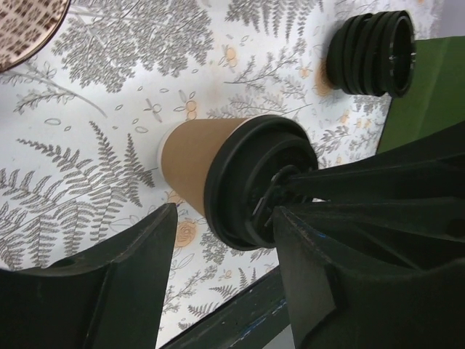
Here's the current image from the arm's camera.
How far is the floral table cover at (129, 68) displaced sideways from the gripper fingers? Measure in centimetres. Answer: 6.9 to the left
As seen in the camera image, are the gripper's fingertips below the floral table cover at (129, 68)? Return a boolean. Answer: True
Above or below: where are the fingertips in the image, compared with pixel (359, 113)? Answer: Below
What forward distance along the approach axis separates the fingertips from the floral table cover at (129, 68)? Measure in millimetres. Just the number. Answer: 107
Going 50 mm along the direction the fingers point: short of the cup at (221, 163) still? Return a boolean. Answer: False
